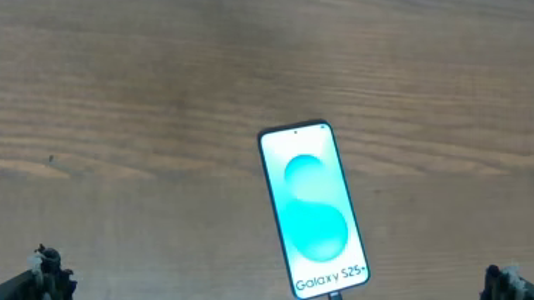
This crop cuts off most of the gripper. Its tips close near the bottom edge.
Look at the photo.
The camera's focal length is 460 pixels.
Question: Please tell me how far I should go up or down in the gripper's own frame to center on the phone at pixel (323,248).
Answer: down 20.4 cm

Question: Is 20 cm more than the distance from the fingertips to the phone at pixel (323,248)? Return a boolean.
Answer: false

